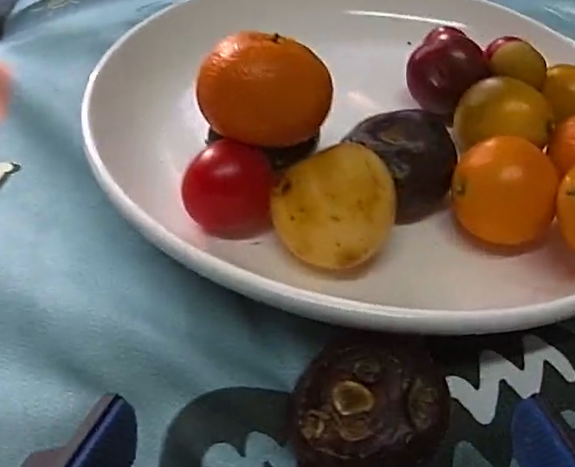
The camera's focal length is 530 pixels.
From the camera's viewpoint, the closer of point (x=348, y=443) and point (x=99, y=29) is point (x=348, y=443).
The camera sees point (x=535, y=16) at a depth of 33.3 centimetres.
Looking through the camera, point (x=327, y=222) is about 15.3 centimetres away.
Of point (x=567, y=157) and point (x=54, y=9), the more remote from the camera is point (x=54, y=9).
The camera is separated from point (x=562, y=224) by 15.3 centimetres.
